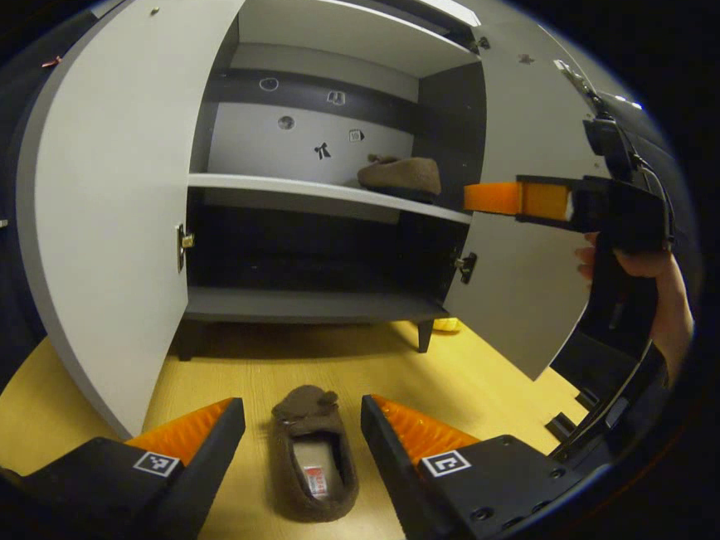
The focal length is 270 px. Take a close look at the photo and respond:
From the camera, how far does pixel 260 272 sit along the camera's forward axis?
1.571 feet

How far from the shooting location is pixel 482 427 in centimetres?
35.2

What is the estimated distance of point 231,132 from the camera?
464 millimetres

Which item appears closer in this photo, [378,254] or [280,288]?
[280,288]

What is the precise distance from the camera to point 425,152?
0.592m

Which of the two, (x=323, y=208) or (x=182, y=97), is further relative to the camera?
(x=323, y=208)

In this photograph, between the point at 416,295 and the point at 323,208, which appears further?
the point at 323,208

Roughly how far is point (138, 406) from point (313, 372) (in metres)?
0.314

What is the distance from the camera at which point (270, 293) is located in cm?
41.1

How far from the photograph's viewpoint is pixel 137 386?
133 millimetres

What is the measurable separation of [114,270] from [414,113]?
2.471 ft

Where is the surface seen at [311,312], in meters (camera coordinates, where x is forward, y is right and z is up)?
(0.386, -0.071, -0.072)

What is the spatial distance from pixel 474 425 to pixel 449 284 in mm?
307

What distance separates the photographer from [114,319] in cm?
11.3

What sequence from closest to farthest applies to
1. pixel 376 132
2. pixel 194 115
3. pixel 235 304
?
pixel 194 115 → pixel 235 304 → pixel 376 132

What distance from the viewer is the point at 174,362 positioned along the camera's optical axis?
0.332 m

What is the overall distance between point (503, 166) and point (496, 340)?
32.7cm

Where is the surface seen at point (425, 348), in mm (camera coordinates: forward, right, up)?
(554, 151, -194)

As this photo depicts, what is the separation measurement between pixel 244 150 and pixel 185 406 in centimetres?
57.7

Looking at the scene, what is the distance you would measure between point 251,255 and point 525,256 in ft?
1.777

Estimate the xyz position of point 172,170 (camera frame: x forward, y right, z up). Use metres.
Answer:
(0.196, -0.177, 0.116)

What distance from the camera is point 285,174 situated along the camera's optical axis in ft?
1.817

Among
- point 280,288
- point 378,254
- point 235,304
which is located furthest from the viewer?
point 378,254
